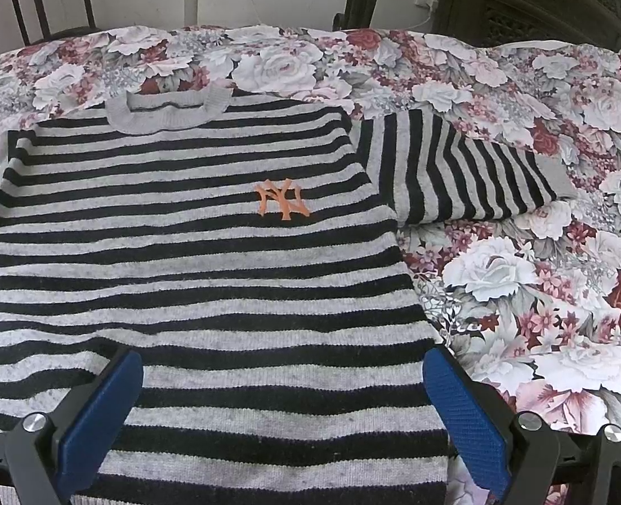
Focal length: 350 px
point (91, 365) distance from lens: 16.1 centimetres.
depth to the floral bedspread at (564, 206): 35.1 centimetres.
point (461, 492) distance from lens: 14.0 centimetres.
foreground pick, point (326, 432) vs point (392, 364): Point (326, 432).
straight-line distance the floral bedspread at (564, 206) to point (479, 140): 14.2 centimetres.
point (343, 467) distance to camera: 14.2 centimetres.
nearer to lens (point (479, 140) / point (416, 300)): Point (416, 300).
